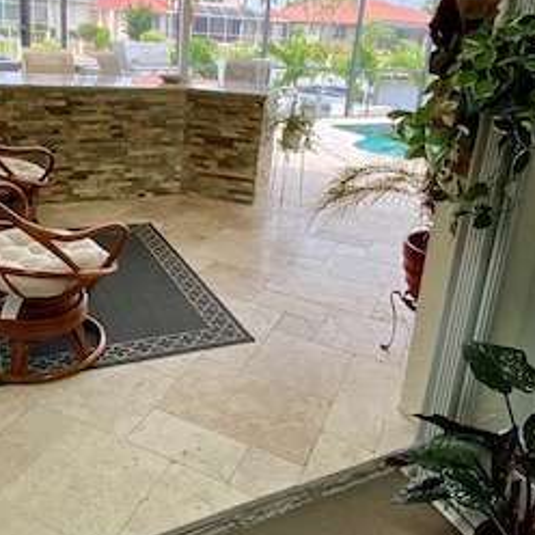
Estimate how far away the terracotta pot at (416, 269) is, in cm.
246.9
